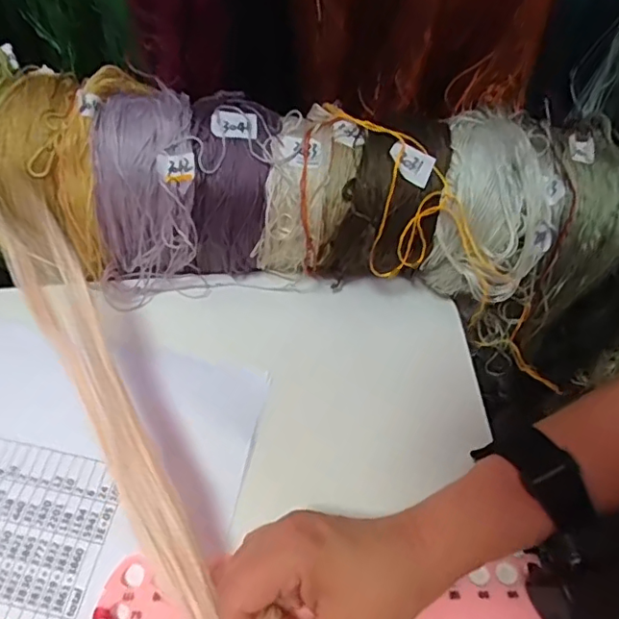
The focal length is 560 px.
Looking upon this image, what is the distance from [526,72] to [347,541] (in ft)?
1.244

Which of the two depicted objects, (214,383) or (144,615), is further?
(214,383)

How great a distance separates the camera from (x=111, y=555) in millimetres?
319

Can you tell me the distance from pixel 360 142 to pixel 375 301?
11.6 centimetres

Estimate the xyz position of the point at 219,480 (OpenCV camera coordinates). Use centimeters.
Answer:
(-5.4, 10.2, 34.2)

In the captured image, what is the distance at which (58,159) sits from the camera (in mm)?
337

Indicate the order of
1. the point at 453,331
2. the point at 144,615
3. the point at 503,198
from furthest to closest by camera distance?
1. the point at 453,331
2. the point at 503,198
3. the point at 144,615

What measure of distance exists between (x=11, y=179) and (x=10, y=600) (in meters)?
0.232

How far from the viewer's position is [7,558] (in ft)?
1.037

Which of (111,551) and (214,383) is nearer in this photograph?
(111,551)

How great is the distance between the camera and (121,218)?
1.187 feet

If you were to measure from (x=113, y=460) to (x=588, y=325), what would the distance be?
0.316 meters

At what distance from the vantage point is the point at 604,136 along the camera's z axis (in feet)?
1.171

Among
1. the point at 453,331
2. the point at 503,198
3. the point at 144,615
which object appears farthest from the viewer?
the point at 453,331

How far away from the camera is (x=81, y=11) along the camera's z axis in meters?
0.432

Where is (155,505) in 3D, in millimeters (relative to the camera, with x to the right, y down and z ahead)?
(-76, 96, 283)

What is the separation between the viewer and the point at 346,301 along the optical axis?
0.405 metres

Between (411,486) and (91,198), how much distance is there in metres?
0.267

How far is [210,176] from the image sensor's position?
33.9 cm

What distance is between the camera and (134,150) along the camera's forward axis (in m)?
0.343

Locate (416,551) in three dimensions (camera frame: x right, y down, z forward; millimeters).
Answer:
(52, 116, 276)

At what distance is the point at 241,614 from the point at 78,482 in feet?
0.450

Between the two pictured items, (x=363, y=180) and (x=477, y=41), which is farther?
(x=477, y=41)
